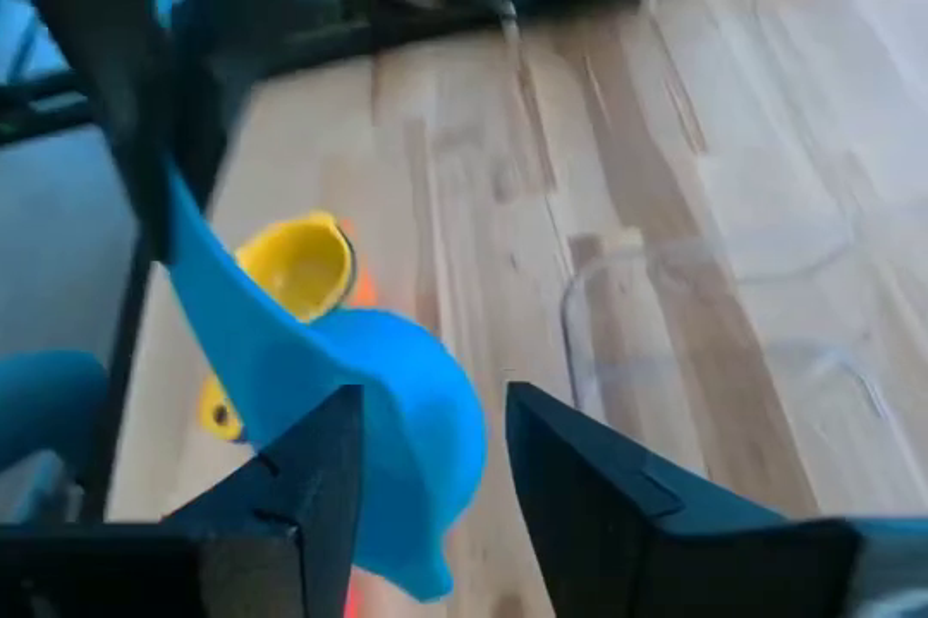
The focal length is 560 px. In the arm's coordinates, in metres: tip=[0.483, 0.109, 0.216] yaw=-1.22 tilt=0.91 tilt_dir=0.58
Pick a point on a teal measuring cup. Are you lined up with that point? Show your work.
Teal measuring cup: at (284, 361)
Going straight down, the gripper lands at: (453, 425)
Offset right in the picture ≈ -0.036 m
Offset up in the picture ≈ 0.015 m
Picture right, in the arm's axes = (cos(yaw), sin(yaw)) = (cos(-1.22), sin(-1.22)) = (0.344, -0.939)
Picture up, in the arm's axes = (-sin(yaw), cos(yaw)) = (0.939, 0.344)
Move = offset right × picture right + offset up × picture up = -0.036 × (0.344, -0.939) + 0.015 × (0.939, 0.344) = (0.002, 0.039) m
Goal = tip + move = (0.483, 0.109) + (0.002, 0.039) = (0.485, 0.148) m
Length of the move = √(0.002² + 0.039²) = 0.039 m
Lined up (within 0.02 m)? 0.039 ≥ 0.02, so no
